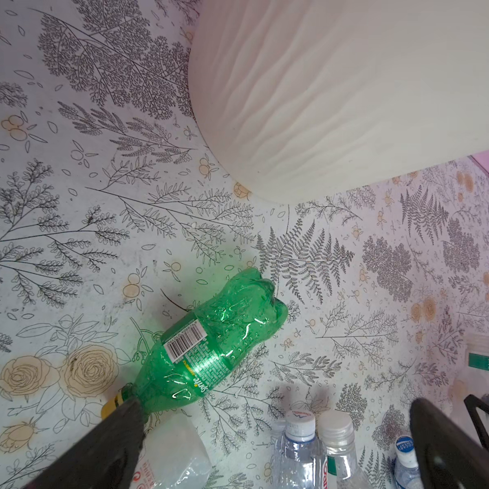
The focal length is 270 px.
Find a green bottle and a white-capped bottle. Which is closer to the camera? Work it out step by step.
Green bottle: at (207, 343), depth ≈ 21.5 cm
White-capped bottle: at (335, 423), depth ≈ 31.1 cm
Depths: 21.5 < 31.1
Closer to the camera: green bottle
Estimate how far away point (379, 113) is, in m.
0.150
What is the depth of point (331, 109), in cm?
16.3
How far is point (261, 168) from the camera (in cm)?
25.7
